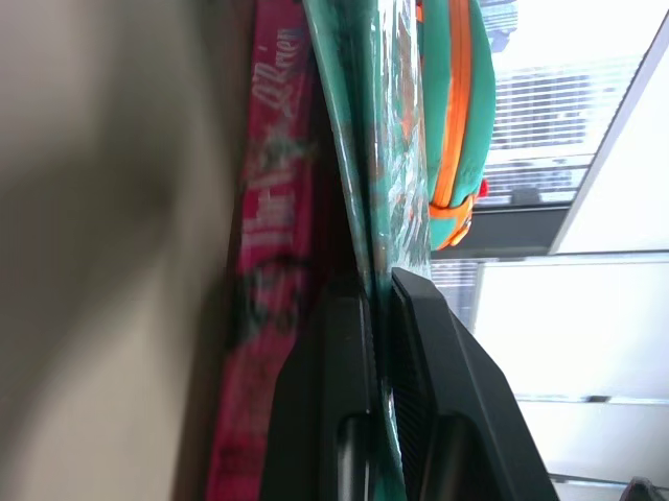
1. Need depth of the surface at x=482, y=355 from the camera. A rough figure will do.
3 inches
2. Camera distance of the surface at x=471, y=89? A rough figure will do.
13 inches
3. Can you tell how far the surface at x=461, y=152 is from the camera? A rough figure will do.
15 inches
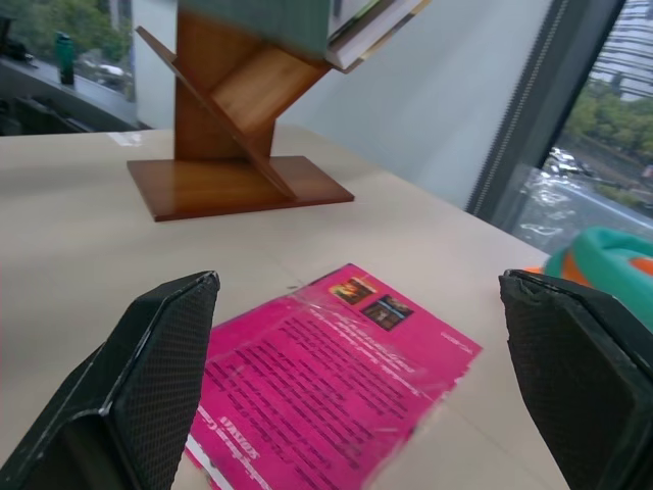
4. Need depth of the surface at x=363, y=476 from the camera. A rough figure will do.
9 inches
5. Camera distance of the surface at x=299, y=321? A rough figure will do.
13 inches
6. Can you tell how far the surface at x=357, y=260 is from the camera? A rough figure will do.
18 inches
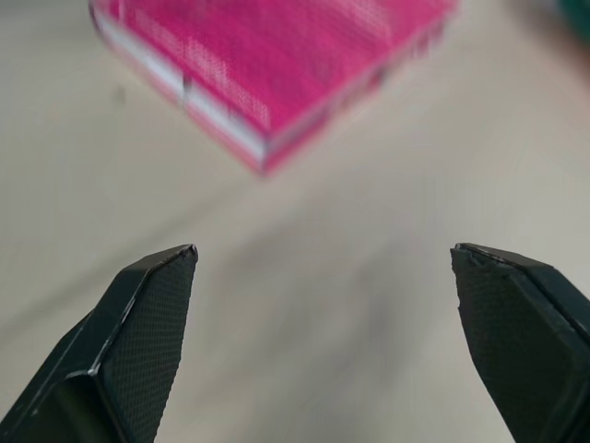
7. Need depth of the surface at x=584, y=328 from the camera. A rough figure will do.
2 inches
8. Camera distance of the surface at x=165, y=259? A rough figure will do.
3 inches
9. Can you tell how far the surface at x=169, y=332 is from the camera? A rough figure will do.
3 inches
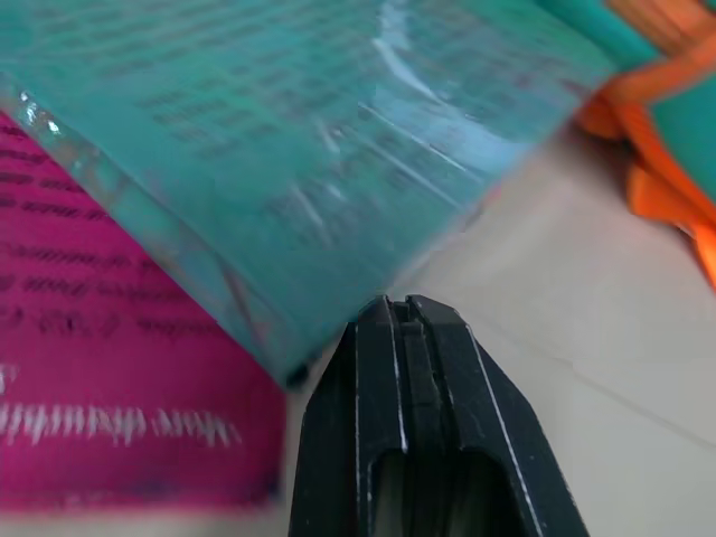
10. Need depth of the surface at x=359, y=162 from the camera. A rough figure will do.
4 inches
11. Camera distance of the surface at x=627, y=407? A rough figure will do.
5 inches
12. Can you tell how far the surface at x=238, y=143 is from the camera? A rough figure will do.
4 inches
